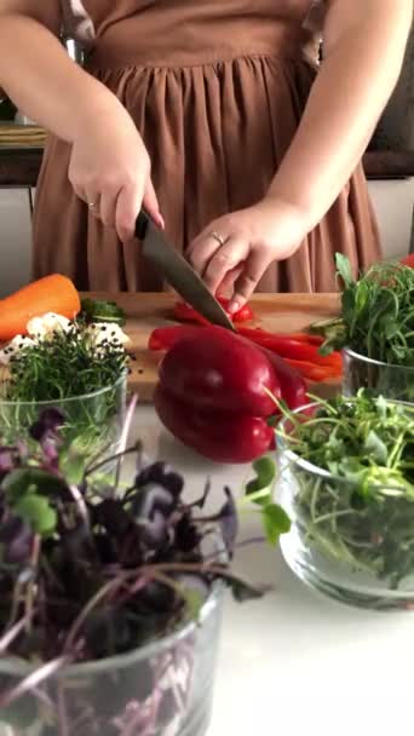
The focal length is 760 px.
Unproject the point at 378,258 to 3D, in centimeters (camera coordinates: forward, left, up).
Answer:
(116, -26, 17)

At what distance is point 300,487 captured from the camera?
1.43 feet

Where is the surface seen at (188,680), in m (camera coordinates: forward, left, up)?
(0.32, 0.01, -0.13)

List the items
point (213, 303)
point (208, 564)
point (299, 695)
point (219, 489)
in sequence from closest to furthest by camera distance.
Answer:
point (208, 564), point (299, 695), point (219, 489), point (213, 303)

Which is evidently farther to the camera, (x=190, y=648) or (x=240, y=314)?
(x=240, y=314)

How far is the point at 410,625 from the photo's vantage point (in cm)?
43

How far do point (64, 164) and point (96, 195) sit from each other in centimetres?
23

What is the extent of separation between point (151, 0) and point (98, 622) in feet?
2.91

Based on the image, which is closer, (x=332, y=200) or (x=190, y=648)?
(x=190, y=648)

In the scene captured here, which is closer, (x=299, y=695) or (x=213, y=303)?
(x=299, y=695)

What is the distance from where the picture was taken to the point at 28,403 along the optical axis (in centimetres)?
52

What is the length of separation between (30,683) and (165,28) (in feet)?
2.95

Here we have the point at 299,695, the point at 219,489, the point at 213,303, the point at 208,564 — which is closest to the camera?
the point at 208,564

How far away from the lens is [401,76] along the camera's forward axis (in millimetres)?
1904

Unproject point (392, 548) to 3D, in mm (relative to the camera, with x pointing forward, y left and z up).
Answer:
(407, -100, -97)

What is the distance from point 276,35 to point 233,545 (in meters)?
0.86

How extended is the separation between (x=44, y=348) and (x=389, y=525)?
328 mm

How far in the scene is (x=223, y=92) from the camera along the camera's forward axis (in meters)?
1.00

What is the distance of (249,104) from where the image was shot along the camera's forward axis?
100cm

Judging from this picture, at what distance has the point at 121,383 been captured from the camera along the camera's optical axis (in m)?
0.57

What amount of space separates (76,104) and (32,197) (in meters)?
0.87

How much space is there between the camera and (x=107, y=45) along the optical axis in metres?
1.01

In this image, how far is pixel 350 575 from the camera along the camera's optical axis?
43 centimetres
